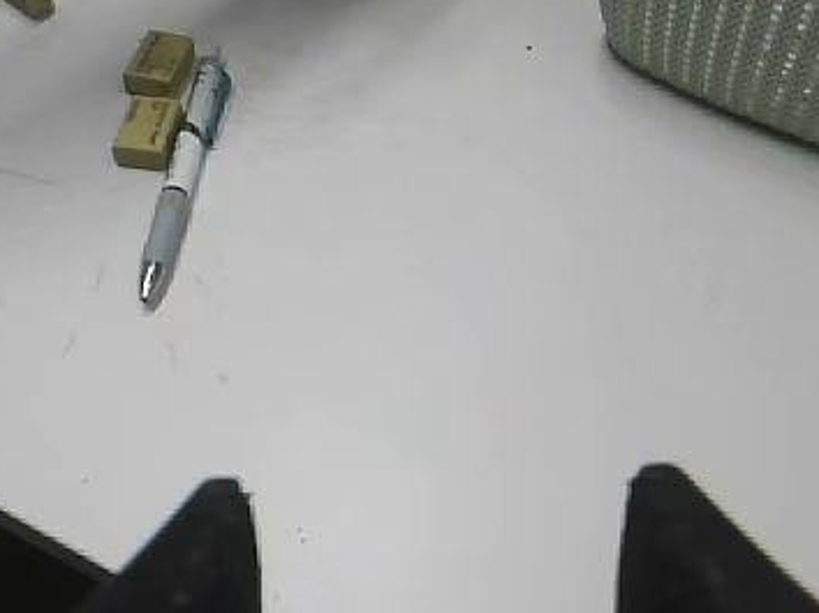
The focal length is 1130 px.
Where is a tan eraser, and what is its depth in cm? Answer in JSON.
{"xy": [160, 68], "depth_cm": 48.9}
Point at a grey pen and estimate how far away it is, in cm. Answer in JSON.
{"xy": [211, 82], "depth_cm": 49.8}
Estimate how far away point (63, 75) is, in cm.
50.1
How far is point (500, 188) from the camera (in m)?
0.472
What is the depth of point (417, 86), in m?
0.509
